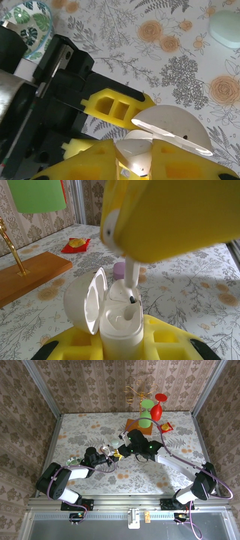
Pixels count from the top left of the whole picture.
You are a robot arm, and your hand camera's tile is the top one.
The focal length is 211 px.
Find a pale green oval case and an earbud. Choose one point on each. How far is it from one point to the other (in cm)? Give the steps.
Pale green oval case: at (230, 28), depth ≈ 28.3 cm
Earbud: at (142, 158), depth ≈ 8.1 cm
Gap in the image plane ≈ 15.9 cm
Depth gap = 28.3 - 8.1 = 20.2 cm
Total distance = √(gap in the image plane² + depth gap²) = √(15.9² + 20.2²) = 25.7 cm
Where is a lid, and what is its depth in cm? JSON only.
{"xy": [172, 128], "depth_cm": 11.1}
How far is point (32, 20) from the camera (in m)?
0.406
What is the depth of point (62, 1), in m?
0.435
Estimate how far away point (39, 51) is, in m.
0.348
